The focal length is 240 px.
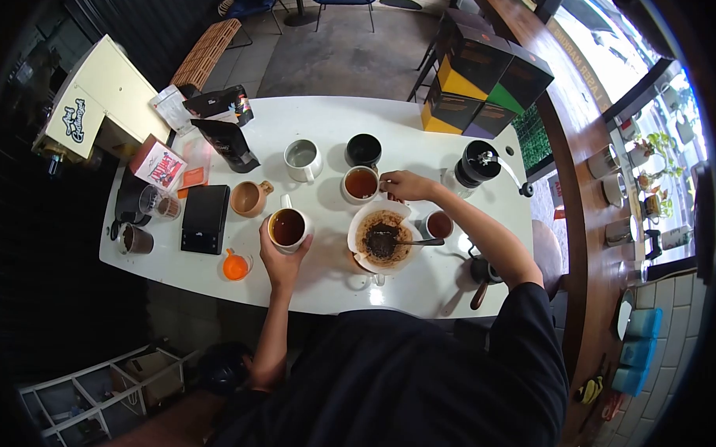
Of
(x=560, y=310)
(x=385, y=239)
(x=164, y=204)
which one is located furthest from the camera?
(x=560, y=310)

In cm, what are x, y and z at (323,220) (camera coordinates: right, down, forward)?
(-8.0, -0.8, 56.1)

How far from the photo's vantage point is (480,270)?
0.518 metres

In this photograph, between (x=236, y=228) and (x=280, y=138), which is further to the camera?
(x=280, y=138)

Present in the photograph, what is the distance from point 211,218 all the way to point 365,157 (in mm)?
417

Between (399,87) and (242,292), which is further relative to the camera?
(399,87)

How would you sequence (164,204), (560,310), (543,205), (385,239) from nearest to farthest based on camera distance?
1. (385,239)
2. (164,204)
3. (560,310)
4. (543,205)

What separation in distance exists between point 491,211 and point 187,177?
0.878 meters

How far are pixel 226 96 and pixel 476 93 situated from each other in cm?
63.0

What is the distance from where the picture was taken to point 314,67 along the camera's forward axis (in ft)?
6.068

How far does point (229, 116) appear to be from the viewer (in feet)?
1.826

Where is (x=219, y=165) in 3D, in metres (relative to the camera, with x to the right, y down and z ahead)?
(-0.391, -0.166, 0.591)

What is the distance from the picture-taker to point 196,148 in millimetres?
594

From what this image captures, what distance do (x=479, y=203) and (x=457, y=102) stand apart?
272mm

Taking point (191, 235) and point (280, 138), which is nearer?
point (191, 235)

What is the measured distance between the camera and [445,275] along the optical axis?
0.544 meters

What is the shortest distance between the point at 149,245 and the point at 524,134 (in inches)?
74.50

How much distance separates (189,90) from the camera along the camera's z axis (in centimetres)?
169.5

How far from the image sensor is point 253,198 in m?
0.554

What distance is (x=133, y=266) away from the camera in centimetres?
51.2

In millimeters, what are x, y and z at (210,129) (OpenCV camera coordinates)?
(-319, -208, 426)

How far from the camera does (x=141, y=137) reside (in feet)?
1.473

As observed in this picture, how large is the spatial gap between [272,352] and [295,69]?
224.4 cm
